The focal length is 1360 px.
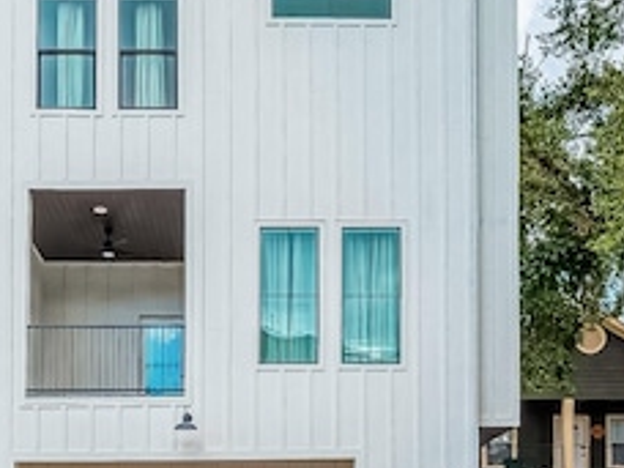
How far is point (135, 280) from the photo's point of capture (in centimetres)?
2021

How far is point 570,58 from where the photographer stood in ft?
69.7

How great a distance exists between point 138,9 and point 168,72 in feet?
2.91

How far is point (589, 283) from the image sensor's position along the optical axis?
21.6 m

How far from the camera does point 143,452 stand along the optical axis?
16535 millimetres

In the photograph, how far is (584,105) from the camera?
21.3 meters

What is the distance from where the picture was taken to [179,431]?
16.5 metres

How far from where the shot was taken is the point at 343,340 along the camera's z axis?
16937 mm

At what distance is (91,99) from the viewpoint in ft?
55.6

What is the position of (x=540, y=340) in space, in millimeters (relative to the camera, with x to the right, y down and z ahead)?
(3709, 1741, 22692)

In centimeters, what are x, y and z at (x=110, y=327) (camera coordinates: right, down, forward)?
(-269, 125, 1809)

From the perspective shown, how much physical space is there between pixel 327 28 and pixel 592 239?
5.37 m

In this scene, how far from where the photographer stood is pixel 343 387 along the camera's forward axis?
1687 centimetres

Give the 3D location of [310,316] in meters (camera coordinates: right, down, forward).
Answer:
(-0.03, 1.02, 16.95)

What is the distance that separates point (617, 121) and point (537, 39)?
3.12 m
